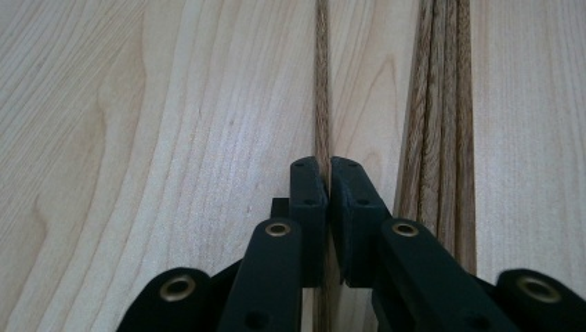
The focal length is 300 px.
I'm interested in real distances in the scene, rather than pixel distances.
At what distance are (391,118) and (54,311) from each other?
0.475ft

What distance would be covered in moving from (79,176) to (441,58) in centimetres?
16.3

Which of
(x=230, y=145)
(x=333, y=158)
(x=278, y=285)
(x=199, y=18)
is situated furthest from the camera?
(x=199, y=18)

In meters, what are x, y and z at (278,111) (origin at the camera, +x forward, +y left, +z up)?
(0.129, 0.006, 0.023)

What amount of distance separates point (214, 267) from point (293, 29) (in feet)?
0.375

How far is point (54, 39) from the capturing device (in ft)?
0.524

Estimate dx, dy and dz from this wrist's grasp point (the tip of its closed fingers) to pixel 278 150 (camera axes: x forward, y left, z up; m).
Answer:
(0.009, 0.016, 0.013)

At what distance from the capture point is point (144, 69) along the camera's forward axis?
14.5 centimetres

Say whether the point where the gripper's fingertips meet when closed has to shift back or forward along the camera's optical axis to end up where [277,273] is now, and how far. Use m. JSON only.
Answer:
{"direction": "back", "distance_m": 0.054}

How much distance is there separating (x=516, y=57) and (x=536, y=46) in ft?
0.037

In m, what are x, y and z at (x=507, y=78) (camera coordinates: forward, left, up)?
(0.125, -0.091, 0.037)

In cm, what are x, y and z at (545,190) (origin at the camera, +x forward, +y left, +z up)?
(10.5, -9.0, -0.9)

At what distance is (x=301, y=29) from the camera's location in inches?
5.76

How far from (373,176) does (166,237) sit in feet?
0.267

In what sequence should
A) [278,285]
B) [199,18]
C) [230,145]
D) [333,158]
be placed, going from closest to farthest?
[278,285] < [333,158] < [230,145] < [199,18]

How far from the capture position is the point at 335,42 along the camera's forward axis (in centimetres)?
14.1

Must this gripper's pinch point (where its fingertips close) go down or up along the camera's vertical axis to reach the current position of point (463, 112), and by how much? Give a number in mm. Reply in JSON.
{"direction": "up", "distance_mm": 28}

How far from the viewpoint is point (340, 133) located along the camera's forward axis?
121 millimetres

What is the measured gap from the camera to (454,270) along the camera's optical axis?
0.190 ft

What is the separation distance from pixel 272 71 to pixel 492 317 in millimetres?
120

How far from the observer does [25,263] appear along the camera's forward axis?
0.113 meters

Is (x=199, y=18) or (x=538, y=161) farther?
(x=199, y=18)

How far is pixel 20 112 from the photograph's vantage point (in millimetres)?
142

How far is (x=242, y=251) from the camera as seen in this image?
107mm

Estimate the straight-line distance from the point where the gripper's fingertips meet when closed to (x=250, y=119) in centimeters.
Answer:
4.2

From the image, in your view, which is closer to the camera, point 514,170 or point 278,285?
point 278,285

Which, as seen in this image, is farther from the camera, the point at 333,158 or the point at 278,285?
the point at 333,158
